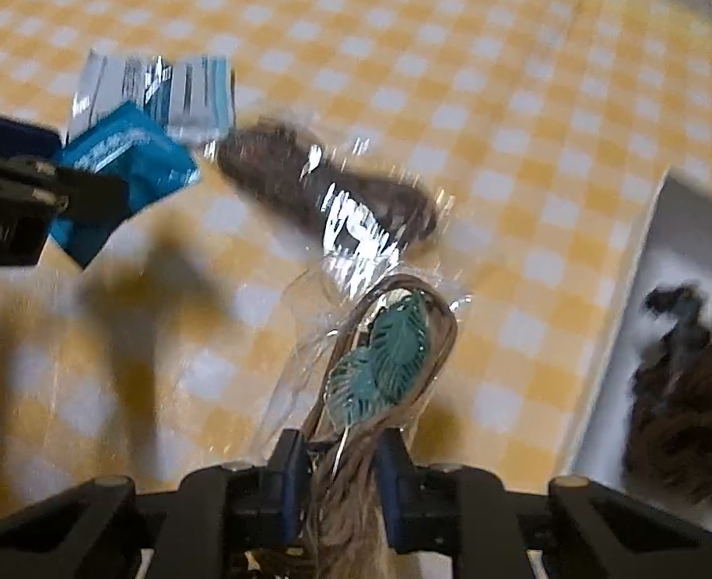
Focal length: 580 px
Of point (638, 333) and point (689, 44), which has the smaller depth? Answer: Point (638, 333)
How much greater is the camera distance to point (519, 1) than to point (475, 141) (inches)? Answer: About 2.9 in
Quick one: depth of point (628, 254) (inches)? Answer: About 10.8 in
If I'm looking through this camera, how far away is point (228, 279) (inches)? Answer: About 10.5 in
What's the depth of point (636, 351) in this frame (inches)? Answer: About 9.7 in
